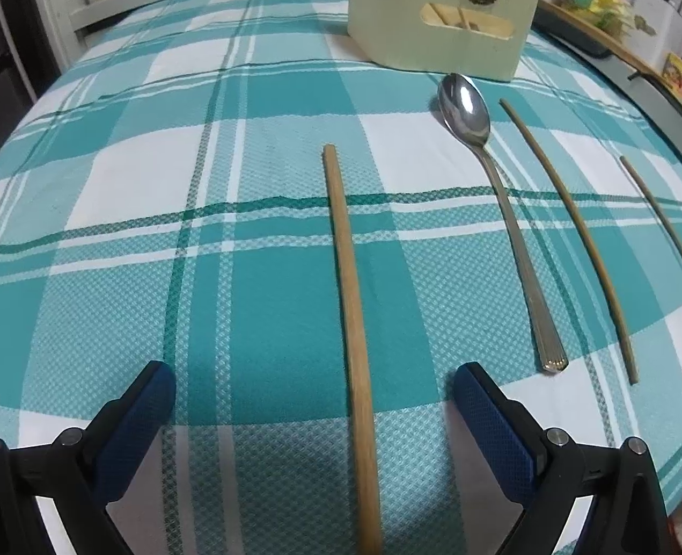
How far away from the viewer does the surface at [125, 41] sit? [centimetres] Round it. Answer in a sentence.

The surface at [125, 41] lies at roughly 31 cm from the camera.

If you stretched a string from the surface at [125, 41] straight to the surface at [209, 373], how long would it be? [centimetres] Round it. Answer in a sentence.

The distance separating the surface at [125, 41] and the surface at [209, 373] is roughly 49 cm.

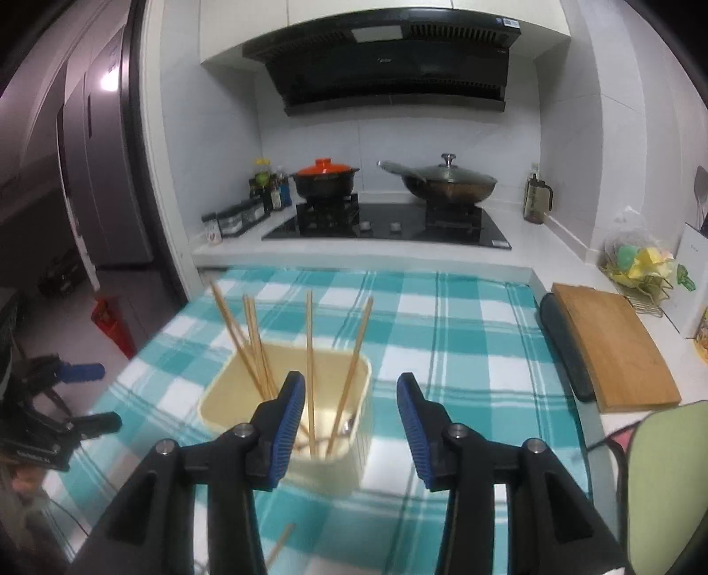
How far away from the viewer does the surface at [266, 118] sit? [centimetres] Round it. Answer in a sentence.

The surface at [266, 118] lies at roughly 101 cm from the camera.

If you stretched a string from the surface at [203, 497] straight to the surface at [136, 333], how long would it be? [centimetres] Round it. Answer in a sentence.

The distance separating the surface at [203, 497] and the surface at [136, 333] is roughly 144 cm.

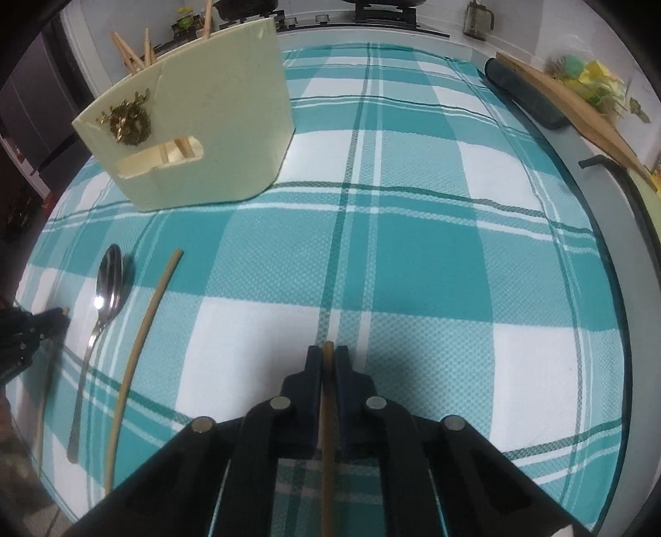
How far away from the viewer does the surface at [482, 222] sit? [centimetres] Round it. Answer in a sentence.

The surface at [482, 222] lies at roughly 15 cm from the camera.

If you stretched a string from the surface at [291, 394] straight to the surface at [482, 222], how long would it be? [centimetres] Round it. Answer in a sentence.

The distance separating the surface at [291, 394] and the surface at [482, 222] is roughly 16 cm.

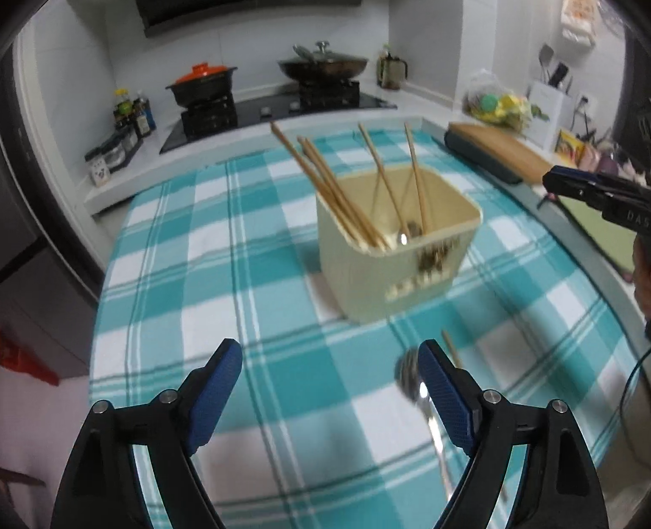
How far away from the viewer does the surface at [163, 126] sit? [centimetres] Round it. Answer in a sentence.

The surface at [163, 126] lies at roughly 83 cm from the camera.

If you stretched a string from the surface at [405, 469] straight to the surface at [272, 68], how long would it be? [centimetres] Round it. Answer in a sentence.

The distance separating the surface at [405, 469] and the surface at [272, 68] is roughly 131 cm.

